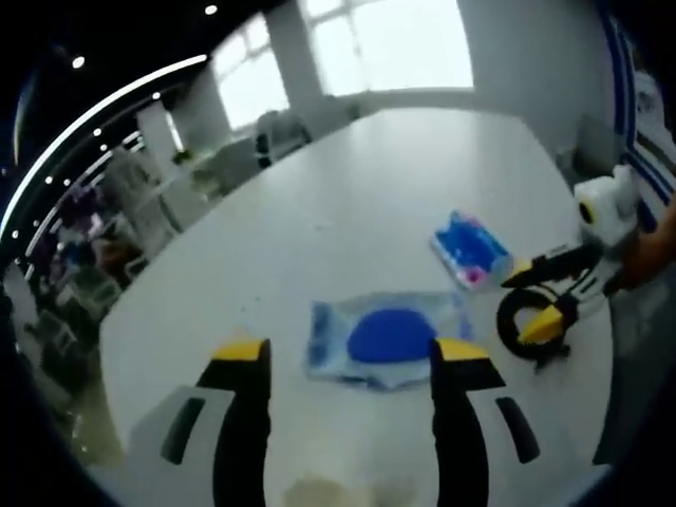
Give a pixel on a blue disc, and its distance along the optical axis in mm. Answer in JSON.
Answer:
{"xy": [386, 338], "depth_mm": 251}

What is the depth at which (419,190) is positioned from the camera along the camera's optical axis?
51.0 cm

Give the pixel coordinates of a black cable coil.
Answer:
[528,322]

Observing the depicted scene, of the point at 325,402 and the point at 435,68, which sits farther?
the point at 435,68

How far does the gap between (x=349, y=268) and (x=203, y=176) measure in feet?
10.774

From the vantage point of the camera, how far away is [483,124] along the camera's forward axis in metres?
0.944

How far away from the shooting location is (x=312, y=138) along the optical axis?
4.152ft

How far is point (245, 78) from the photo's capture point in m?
2.583

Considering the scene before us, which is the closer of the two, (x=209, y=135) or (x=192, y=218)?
(x=192, y=218)

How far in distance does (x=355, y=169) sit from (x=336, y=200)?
0.189m

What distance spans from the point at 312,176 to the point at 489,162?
58.6 cm

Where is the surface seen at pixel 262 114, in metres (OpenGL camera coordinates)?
(-1.041, 1.649, -2.279)

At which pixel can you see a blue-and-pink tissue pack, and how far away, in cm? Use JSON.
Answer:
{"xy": [470, 248], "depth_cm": 30.6}

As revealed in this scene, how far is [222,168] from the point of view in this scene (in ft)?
4.088

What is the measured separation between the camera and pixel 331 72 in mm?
2056

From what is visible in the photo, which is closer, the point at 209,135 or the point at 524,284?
the point at 524,284

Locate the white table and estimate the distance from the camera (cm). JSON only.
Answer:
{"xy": [349, 201], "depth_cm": 53.8}

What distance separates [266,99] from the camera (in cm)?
275.6

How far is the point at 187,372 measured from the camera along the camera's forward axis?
10.19 inches

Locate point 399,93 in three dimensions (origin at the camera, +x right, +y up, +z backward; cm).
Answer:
(55.3, 161.7, -189.8)

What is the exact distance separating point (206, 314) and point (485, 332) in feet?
1.499
